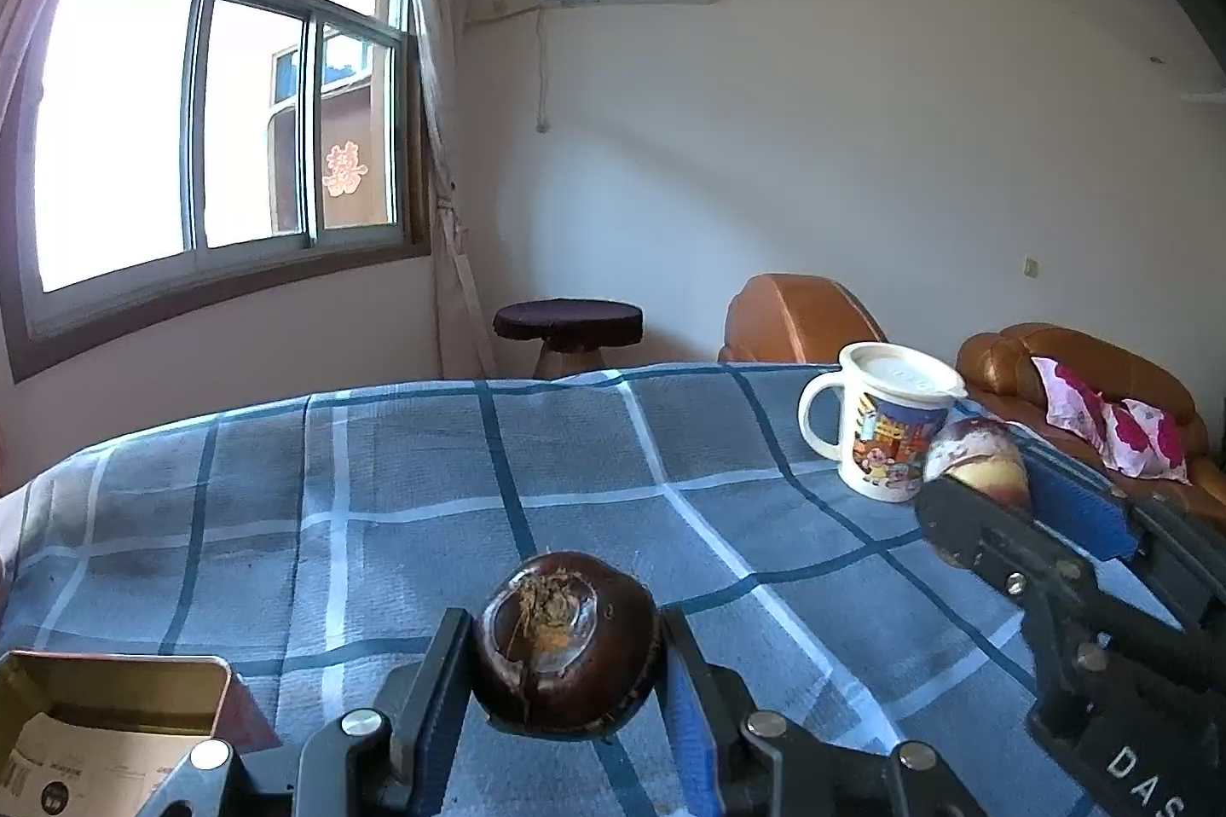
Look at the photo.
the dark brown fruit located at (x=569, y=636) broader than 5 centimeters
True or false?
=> false
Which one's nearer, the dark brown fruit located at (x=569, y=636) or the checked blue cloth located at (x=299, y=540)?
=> dark brown fruit
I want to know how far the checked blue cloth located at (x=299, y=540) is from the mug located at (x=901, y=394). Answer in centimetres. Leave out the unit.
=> 38.9
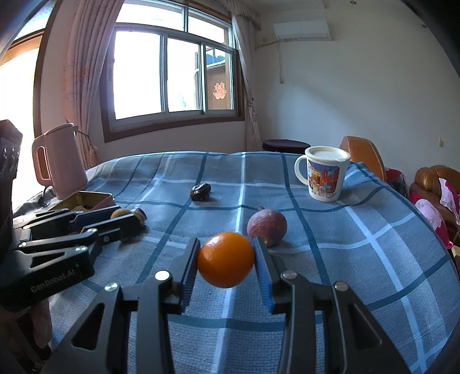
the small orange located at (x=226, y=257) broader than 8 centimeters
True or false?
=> false
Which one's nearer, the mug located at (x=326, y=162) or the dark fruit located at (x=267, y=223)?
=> dark fruit
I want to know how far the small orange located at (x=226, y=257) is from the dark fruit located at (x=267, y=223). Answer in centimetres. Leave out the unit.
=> 11.2
